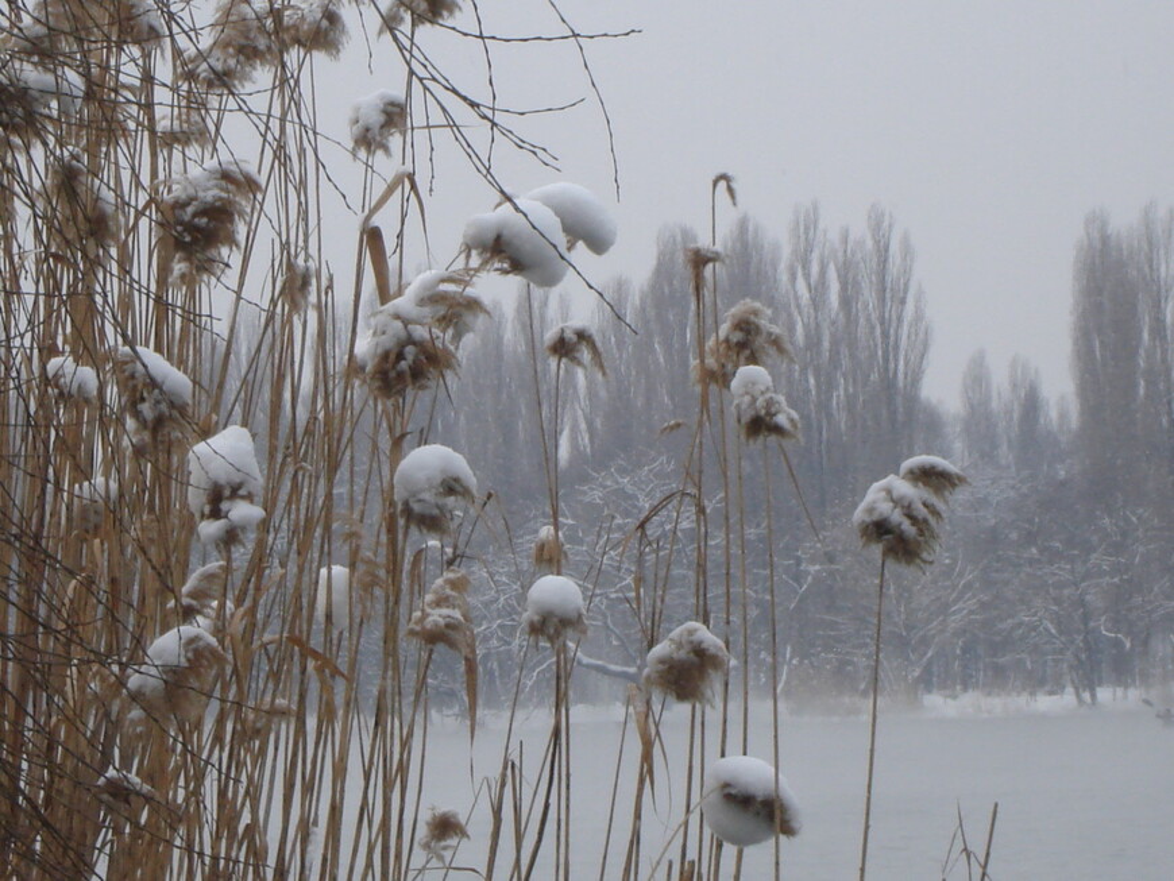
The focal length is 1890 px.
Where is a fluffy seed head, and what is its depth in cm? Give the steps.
Location: (748, 802)
Edges: (706, 775), (798, 833)
Span in pixels = √((798 - 706)² + (833 - 775)²) = 109 px
Physical span ≈ 15.1 cm
Depth = focal length × physical span / span in pixels = 1890 × 15.1 / 109 = 261.8 cm
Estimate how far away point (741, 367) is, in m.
3.246
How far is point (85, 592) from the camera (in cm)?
268.0
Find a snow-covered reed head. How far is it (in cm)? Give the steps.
Location: (207, 215)
Edges: (176, 282), (232, 159)
Span in pixels = √((232 - 176)² + (282 - 159)²) = 135 px
Physical span ≈ 18.2 cm
Depth = focal length × physical span / span in pixels = 1890 × 18.2 / 135 = 254.8 cm
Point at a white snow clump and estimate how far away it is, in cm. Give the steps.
Location: (224, 486)
Edges: (223, 541), (230, 425)
Span in pixels = √((230 - 223)² + (541 - 425)²) = 116 px
Physical span ≈ 14.7 cm
Depth = focal length × physical span / span in pixels = 1890 × 14.7 / 116 = 239.5 cm
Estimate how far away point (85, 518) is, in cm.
270.6
